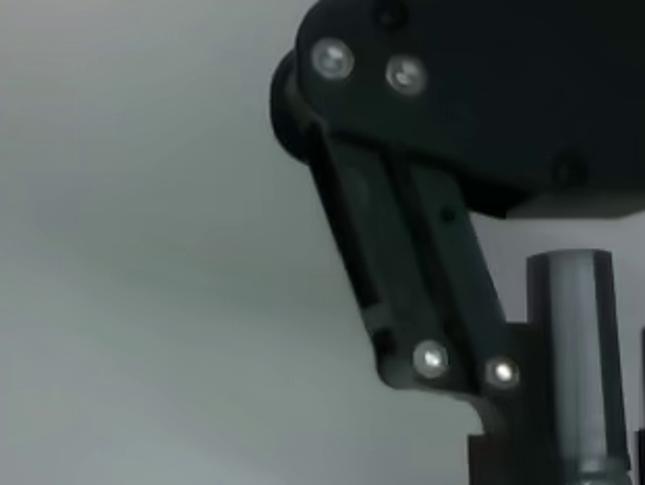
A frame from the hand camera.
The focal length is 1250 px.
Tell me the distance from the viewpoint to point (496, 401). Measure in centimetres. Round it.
About 15 centimetres from the camera.
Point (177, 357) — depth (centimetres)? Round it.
27 centimetres.
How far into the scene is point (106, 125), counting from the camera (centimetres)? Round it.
About 29 centimetres.
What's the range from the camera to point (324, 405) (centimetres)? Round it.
About 27 centimetres from the camera.
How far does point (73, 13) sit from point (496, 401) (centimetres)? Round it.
About 18 centimetres, straight-line.
